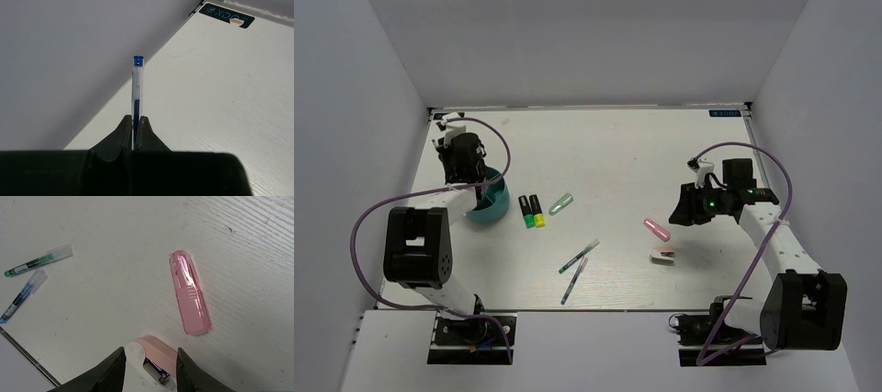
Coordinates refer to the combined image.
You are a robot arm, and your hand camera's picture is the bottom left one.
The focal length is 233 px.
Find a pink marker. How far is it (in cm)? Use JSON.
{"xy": [188, 300], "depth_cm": 22.9}
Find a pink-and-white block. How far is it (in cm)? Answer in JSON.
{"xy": [156, 353], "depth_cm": 24.2}
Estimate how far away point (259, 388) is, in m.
0.224
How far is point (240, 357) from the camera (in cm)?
22.7
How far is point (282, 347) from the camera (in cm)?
20.9
